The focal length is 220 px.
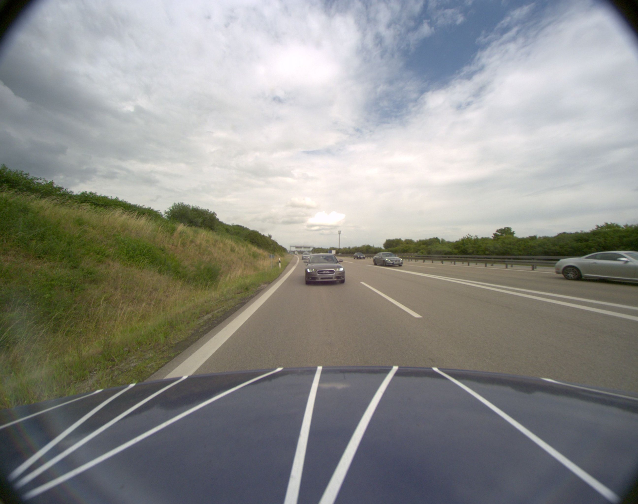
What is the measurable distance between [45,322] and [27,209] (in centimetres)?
672

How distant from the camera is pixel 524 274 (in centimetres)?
1264

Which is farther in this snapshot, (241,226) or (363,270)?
(241,226)

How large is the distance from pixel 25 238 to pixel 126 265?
2.80 meters

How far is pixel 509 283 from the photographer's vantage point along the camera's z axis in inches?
409

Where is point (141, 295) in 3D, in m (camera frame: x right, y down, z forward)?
(-6.57, 1.51, 8.24)

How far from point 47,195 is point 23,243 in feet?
45.4

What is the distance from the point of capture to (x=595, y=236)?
2791cm

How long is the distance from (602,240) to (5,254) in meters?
47.4

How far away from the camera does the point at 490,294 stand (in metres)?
7.85

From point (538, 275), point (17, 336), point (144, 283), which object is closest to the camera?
point (17, 336)

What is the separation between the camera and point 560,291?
821 cm

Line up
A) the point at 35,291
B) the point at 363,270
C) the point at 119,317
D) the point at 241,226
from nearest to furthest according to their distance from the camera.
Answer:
the point at 35,291 < the point at 119,317 < the point at 363,270 < the point at 241,226

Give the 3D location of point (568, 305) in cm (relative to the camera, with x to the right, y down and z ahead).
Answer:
(700, 142, 632)

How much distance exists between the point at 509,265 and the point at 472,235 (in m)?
64.5

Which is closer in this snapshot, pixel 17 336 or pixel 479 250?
pixel 17 336

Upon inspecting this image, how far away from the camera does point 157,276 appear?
412 inches

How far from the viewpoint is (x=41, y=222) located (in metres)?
8.53

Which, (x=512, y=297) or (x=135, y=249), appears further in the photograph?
(x=135, y=249)

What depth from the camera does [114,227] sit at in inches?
495

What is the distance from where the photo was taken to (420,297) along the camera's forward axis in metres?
7.68

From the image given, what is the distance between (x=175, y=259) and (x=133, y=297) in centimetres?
546

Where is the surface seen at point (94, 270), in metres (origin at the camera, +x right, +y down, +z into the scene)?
(-8.20, 0.59, 8.14)
